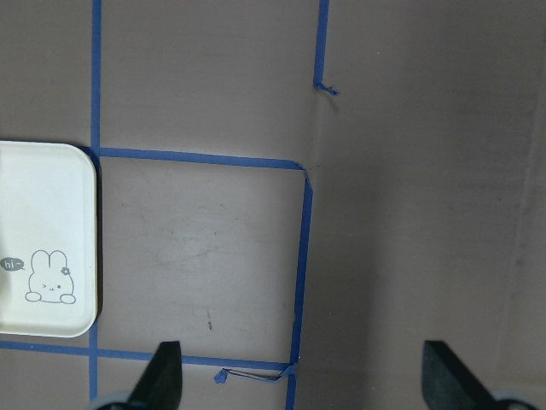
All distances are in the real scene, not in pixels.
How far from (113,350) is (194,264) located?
14.7 cm

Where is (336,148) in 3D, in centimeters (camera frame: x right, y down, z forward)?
(6.7, -6.4, 43.5)

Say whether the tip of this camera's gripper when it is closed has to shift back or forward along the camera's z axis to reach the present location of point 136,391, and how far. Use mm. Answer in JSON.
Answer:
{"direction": "back", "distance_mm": 48}

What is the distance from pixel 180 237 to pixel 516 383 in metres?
0.435

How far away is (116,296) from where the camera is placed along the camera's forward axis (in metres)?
0.465

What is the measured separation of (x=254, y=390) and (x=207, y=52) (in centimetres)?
39.4

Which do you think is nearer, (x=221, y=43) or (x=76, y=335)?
(x=221, y=43)

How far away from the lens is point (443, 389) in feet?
0.421

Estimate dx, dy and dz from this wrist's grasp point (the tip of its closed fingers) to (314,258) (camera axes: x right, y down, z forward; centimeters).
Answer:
(3.2, 0.2, 29.3)

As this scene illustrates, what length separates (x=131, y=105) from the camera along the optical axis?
433mm

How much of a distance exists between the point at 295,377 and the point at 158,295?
0.627 ft

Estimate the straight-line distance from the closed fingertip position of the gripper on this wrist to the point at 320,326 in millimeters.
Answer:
319

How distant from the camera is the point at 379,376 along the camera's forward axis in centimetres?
47.2

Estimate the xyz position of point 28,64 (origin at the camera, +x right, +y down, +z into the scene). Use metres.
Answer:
(-0.268, -0.155, 0.429)

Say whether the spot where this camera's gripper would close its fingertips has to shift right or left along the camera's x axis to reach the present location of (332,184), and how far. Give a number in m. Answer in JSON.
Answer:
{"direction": "right", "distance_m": 0.051}

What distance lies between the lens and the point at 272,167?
1.442 ft

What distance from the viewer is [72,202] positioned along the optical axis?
448 millimetres

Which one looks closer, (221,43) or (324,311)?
(221,43)

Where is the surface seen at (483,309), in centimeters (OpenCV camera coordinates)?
(24.1, 11.9, 45.8)

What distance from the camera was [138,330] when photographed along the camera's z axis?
47.0 cm

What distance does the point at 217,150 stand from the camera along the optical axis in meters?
0.438

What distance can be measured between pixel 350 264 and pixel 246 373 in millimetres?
182

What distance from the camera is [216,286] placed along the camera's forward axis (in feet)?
1.512

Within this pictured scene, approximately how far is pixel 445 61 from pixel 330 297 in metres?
0.287

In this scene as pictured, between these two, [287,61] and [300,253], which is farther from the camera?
[300,253]
